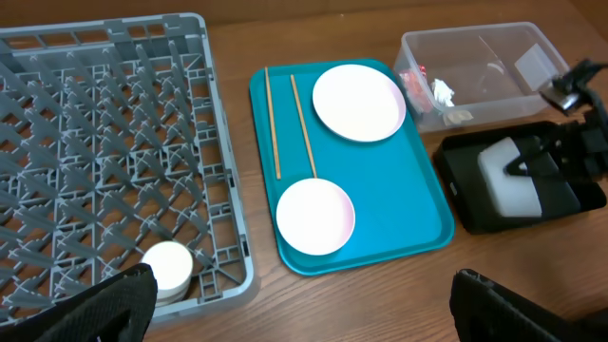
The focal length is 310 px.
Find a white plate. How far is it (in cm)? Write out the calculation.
Pixel: (357, 96)
Edges: (313, 103), (405, 103)
Size in pixels = 405 − 313 = 92 px
True size ≈ 18.6 cm
Depth = focal length × true size / size in pixels = 310 × 18.6 / 92 = 62.7 cm
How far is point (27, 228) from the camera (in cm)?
44.5
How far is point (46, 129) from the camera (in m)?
0.492
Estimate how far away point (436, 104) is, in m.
0.528
